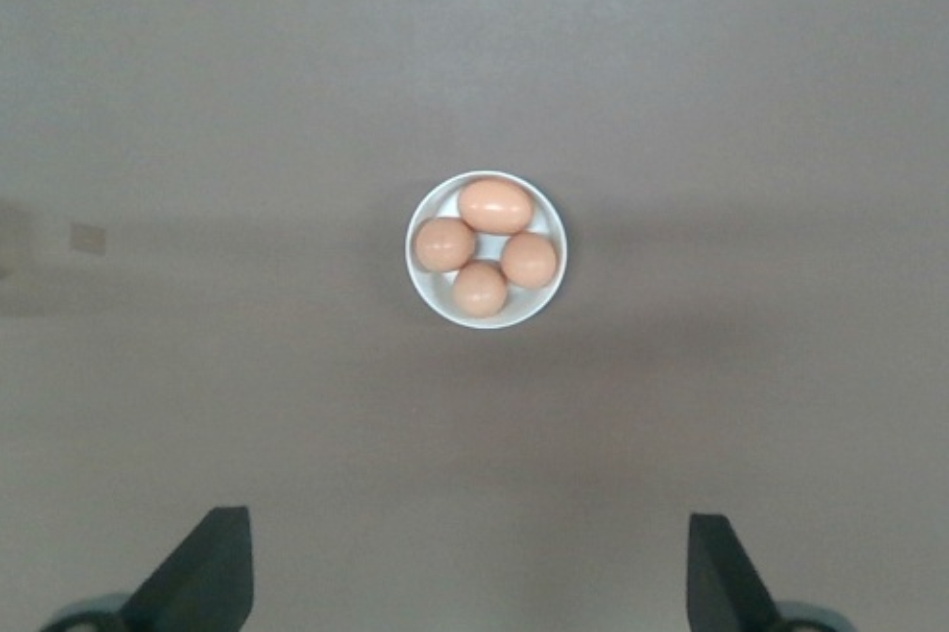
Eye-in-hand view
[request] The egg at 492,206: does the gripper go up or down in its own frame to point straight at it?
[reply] up
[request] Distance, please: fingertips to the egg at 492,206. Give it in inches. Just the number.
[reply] 15.6
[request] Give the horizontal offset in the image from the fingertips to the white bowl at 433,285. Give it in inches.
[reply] left by 2.2
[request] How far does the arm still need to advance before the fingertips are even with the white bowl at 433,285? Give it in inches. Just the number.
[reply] 16.1
